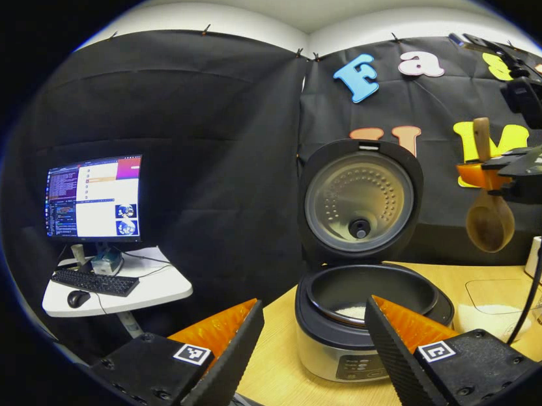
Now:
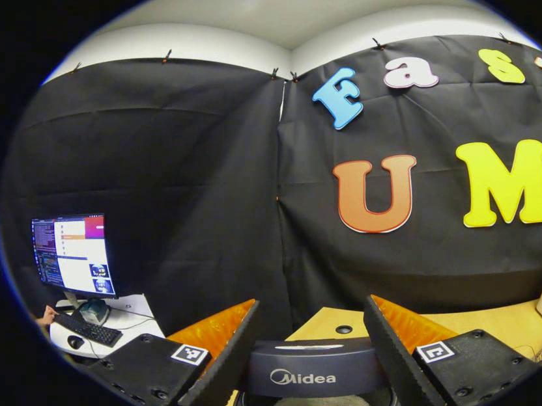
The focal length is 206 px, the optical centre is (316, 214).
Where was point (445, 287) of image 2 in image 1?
[442, 237]
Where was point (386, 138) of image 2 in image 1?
[397, 112]
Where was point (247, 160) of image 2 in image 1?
[273, 122]
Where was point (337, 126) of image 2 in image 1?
[355, 100]
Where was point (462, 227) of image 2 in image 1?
[456, 186]
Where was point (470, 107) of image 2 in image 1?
[468, 95]
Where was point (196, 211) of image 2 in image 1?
[223, 162]
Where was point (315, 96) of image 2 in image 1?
[336, 74]
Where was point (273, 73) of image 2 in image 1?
[298, 52]
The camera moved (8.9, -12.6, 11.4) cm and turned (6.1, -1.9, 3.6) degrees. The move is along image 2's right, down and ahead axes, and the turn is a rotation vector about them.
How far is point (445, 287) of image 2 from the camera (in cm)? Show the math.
In image 1: (442, 237)
Lens distortion: too large to triangulate
Depth by eye ≈ 52.1 cm
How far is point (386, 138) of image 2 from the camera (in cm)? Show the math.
In image 1: (397, 112)
Lens distortion: too large to triangulate
Depth by eye ≈ 64.4 cm
